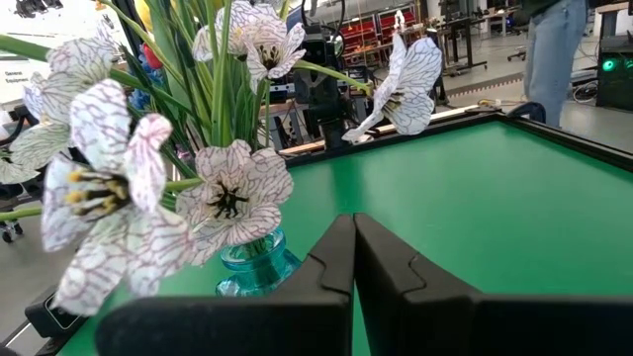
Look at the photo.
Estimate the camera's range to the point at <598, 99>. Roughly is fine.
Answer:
Roughly 2.99 meters.
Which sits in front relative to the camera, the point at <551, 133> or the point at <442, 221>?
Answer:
The point at <442, 221>.
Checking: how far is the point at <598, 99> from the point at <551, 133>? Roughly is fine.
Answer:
Roughly 3.37 meters.
